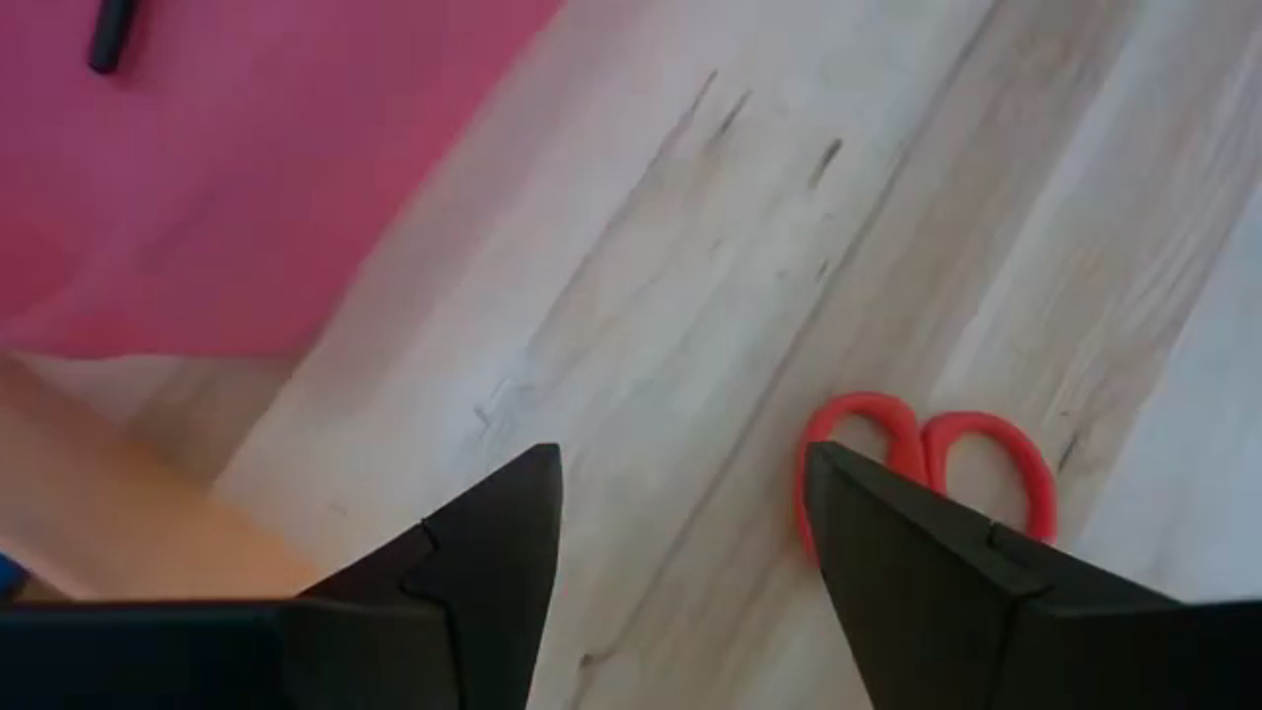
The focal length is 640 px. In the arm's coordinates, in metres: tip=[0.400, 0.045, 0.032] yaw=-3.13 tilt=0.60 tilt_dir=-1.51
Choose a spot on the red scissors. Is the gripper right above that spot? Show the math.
Red scissors: pixel (917, 450)
Where the gripper would land: (686, 486)
Error right in the image ≈ 0.053 m
Error up in the image ≈ 0.007 m
Image right, in the arm's axes = (cos(yaw), sin(yaw)) = (cos(-3.13), sin(-3.13)) = (-1.000, -0.012)
Image up, in the arm's axes = (-sin(yaw), cos(yaw)) = (0.012, -1.000)
Move = error right * image right + error up * image up = 0.053 * (-1.000, -0.012) + 0.007 * (0.012, -1.000) = (-0.053, -0.008) m
Goal = tip + move = (0.400, 0.045) + (-0.053, -0.008) = (0.347, 0.037) m
Distance to move = sqrt((-0.053)^2 + (-0.008)^2) = 0.054 m
Lined up (within 0.02 m)? 0.054 >= 0.02, so no
